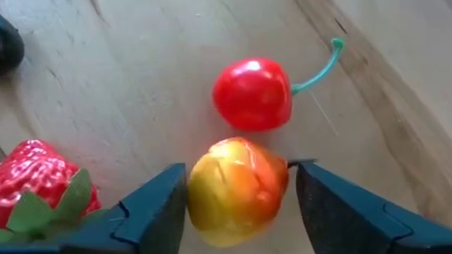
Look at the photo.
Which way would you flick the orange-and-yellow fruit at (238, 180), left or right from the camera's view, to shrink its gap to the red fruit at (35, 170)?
left
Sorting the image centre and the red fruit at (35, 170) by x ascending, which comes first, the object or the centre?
the object
